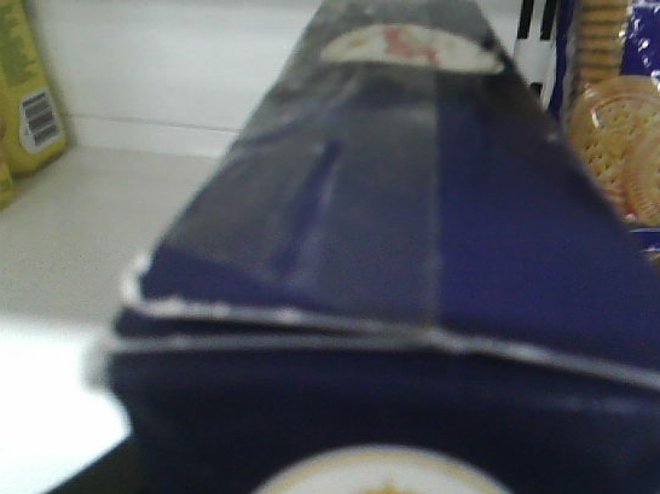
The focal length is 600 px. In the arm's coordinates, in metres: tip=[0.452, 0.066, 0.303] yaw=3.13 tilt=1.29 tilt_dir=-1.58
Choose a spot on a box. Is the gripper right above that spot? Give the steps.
Box: pixel (420, 278)
Spot straight below the gripper: (361, 420)
Offset right in the image ≈ 0.004 m
Offset up in the image ≈ -0.036 m (measured parallel to the ground, though from here the point appears above the landing spot)
Image right, in the arm's axes = (cos(yaw), sin(yaw)) = (cos(3.13), sin(3.13)) = (-1.000, 0.012)
Image up, in the arm's axes = (-sin(yaw), cos(yaw)) = (-0.012, -1.000)
Move = offset right × image right + offset up × image up = 0.004 × (-1.000, 0.012) + (-0.036) × (-0.012, -1.000) = (-0.004, 0.036) m
New position = tip + move = (0.452, 0.066) + (-0.004, 0.036) = (0.448, 0.102) m
Length of the move = √((-0.004)² + 0.036²) = 0.036 m
Lined up (within 0.02 m)? 0.036 ≥ 0.02, so no
